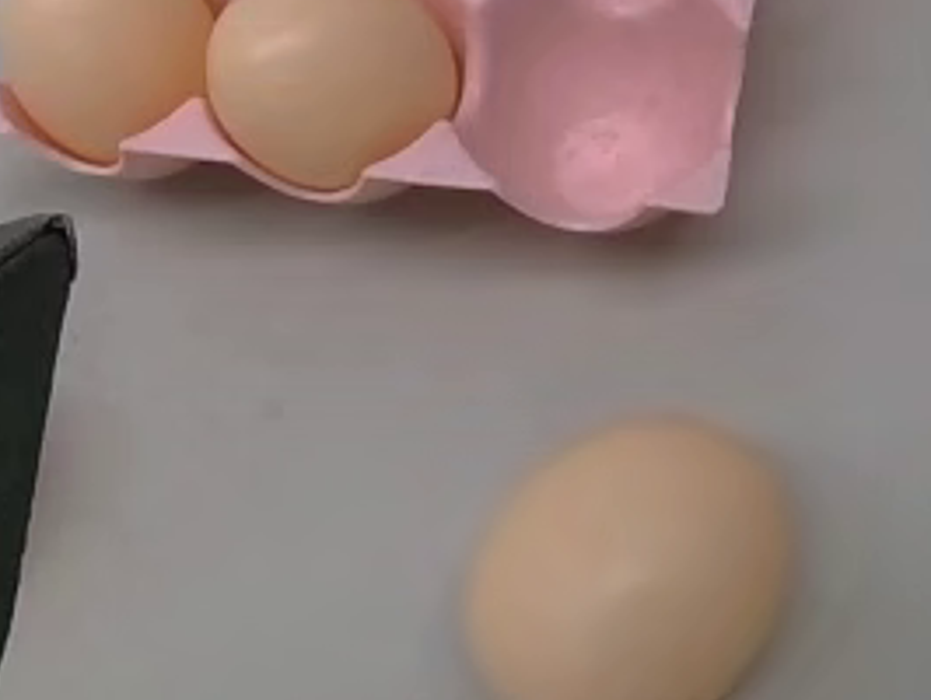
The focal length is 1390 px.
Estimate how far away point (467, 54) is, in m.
0.237
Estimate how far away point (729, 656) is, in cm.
17.0
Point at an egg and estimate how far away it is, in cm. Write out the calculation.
Pixel: (631, 572)
Opposite edges: (510, 501), (754, 664)
Size in pixels = sqrt((754 - 510)^2 + (664 - 501)^2) = 293 px
True size: about 3.6 cm
Distance = focal length * true size / size in pixels = 1390 * 3.6 / 293 = 17.1 cm
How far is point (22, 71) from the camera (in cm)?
24.0
